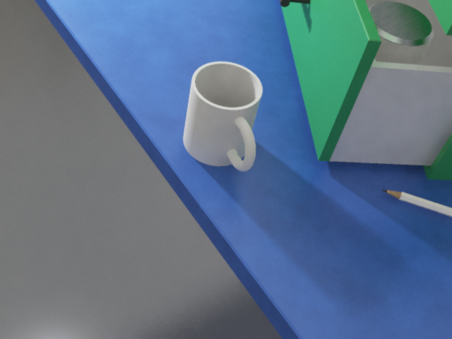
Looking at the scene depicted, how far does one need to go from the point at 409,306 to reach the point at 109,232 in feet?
3.081

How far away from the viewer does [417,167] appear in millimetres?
645

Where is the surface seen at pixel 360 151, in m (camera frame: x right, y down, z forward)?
(0.140, -0.019, 0.612)

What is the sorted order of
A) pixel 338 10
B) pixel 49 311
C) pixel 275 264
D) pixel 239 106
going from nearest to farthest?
pixel 275 264
pixel 338 10
pixel 239 106
pixel 49 311

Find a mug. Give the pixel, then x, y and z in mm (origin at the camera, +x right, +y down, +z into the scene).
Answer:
(219, 123), at (-6, -43, 555)

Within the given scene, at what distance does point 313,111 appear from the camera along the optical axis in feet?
2.093

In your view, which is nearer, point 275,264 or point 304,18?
point 275,264

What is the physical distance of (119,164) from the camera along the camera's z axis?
1495 mm

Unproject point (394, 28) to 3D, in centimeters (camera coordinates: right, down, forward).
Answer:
(17.0, -14.3, 59.7)

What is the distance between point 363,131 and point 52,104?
118.5cm

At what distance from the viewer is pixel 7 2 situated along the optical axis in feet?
6.070

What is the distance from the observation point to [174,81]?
0.674 m

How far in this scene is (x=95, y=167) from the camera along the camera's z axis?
1477 millimetres

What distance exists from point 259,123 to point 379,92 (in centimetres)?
14.9

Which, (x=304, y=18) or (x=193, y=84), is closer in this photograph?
(x=193, y=84)

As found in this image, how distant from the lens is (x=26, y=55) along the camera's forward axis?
5.596ft

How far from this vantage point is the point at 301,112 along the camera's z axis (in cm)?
67.3

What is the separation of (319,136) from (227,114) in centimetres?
12.0
